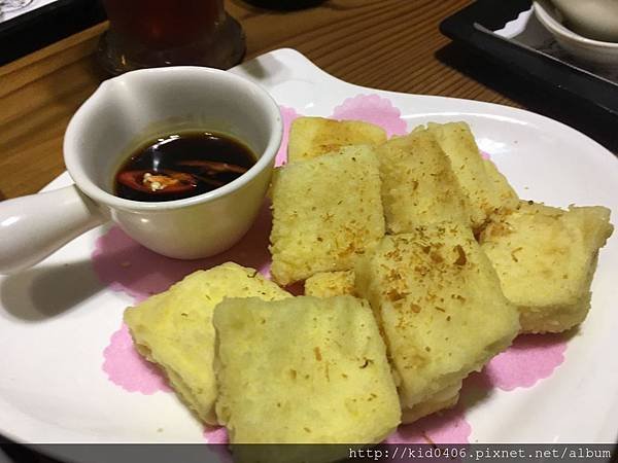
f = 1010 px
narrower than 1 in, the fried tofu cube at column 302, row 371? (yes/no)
No
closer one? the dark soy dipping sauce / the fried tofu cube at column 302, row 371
The fried tofu cube
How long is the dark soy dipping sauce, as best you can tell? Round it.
2 in
